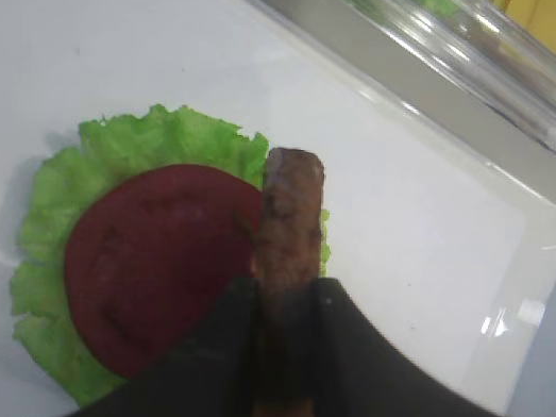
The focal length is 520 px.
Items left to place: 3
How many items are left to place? There are 3 items left to place.
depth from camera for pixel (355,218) Around 24.6 centimetres
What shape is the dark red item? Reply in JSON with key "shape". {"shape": "round"}
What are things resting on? a plain white surface
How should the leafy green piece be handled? gently, by its edge
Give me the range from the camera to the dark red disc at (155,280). Around 18.7 centimetres
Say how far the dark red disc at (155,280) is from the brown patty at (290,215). Around 8.7 centimetres
